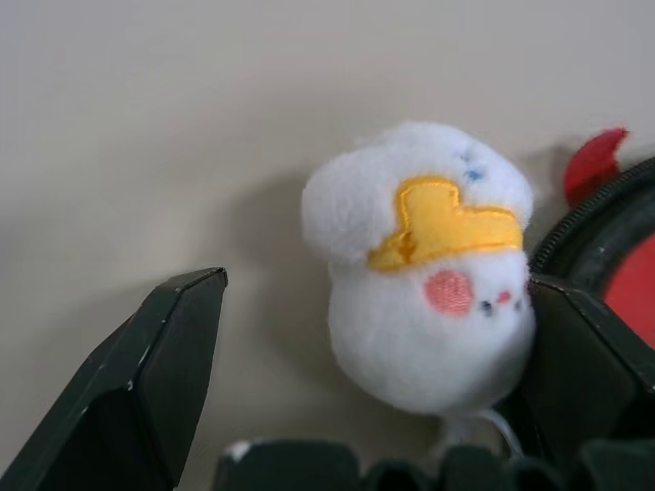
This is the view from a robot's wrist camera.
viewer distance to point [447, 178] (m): 0.084
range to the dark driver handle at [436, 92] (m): Not in view
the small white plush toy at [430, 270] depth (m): 0.079
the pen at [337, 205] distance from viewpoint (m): Not in frame
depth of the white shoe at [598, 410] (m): White shoe not visible
